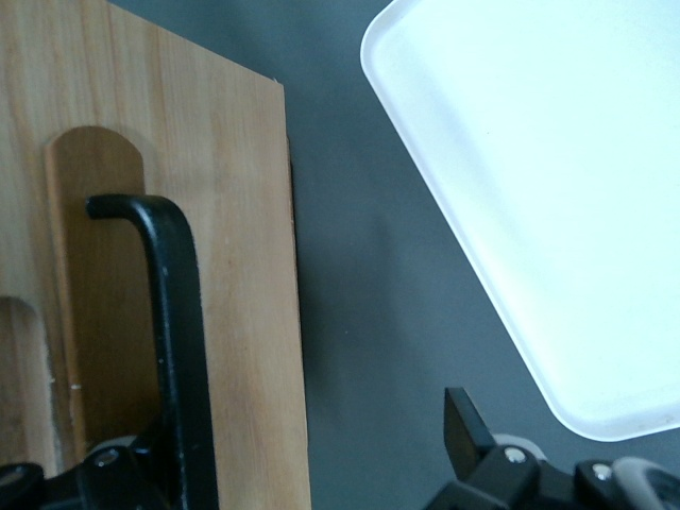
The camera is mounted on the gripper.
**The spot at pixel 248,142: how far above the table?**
Approx. 19.1 cm.

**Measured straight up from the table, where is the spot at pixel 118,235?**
Approx. 26.4 cm.

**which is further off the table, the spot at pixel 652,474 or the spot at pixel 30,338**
The spot at pixel 30,338.

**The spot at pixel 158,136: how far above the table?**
Approx. 24.1 cm.

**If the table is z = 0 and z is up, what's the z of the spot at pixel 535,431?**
Approx. 0.0 cm.

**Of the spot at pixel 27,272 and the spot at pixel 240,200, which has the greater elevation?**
The spot at pixel 27,272.

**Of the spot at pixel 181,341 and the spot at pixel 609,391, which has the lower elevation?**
The spot at pixel 609,391.

